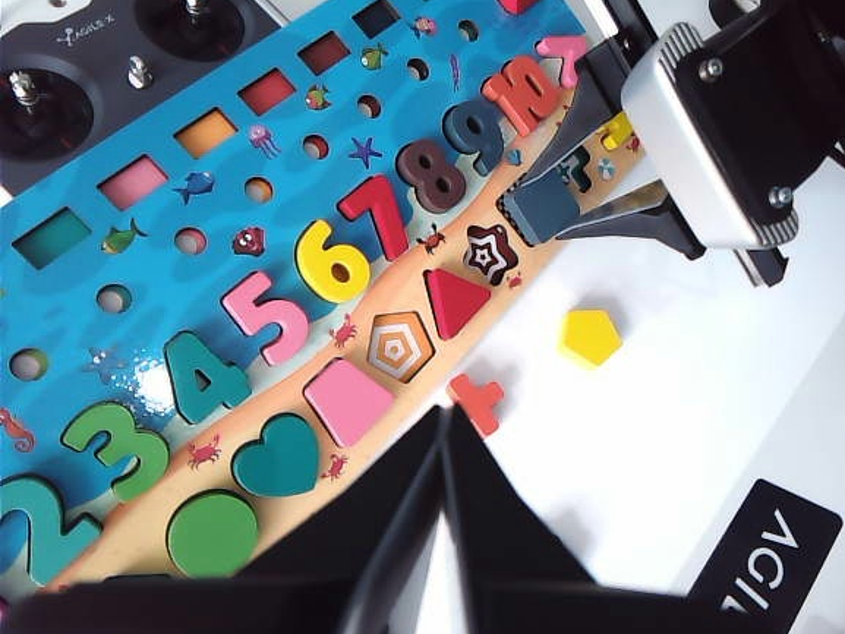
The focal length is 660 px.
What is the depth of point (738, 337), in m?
0.405
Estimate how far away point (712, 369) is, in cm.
39.1
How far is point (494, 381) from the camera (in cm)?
33.8
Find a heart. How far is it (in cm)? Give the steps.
Location: (277, 456)
Edge pixels: (258, 438), (308, 490)
Span in the image = sqrt((308 - 258)^2 + (490 - 438)^2) = 72 px
Real span ≈ 3.1 cm
Distance from the camera = focal length * real span / span in the image = 660 * 3.1 / 72 = 28.4 cm
